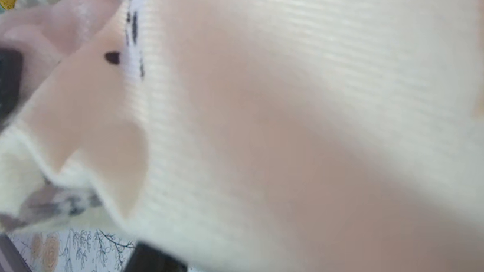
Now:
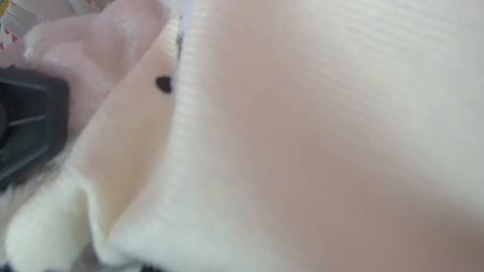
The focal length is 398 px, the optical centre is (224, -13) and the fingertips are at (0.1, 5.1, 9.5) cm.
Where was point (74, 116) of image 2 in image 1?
[26, 82]
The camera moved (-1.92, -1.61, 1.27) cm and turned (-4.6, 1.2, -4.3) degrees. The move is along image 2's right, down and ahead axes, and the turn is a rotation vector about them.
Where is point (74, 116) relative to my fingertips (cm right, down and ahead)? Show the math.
In image 1: (26, 82)
Lens distortion: small
With the camera's turn undone = (26, 82) rotated by (4.6, -1.2, 4.3) degrees = (13, 34)
Disparity in y = 34 - 116 = -82 px
Pixels from centre = 34 - (-13) = 47 px
Depth = (focal length * move down - pixels from centre * move ahead) / disparity = (398 * (-1.61) - 47 * 1.27) / (-82) = (-640.78 - 59.69) / (-82) = -700.47 / (-82) = 8.5 cm
Right of the camera ~ -3.2 cm
Down from the camera ~ 2.6 cm
From the fingertips = (right, down, depth) - fingertips = (-3.2, 2.6, 8.5) - (0.1, 5.1, 9.5) = (-3.3, -2.5, -1.0) cm
Between the fingers? no
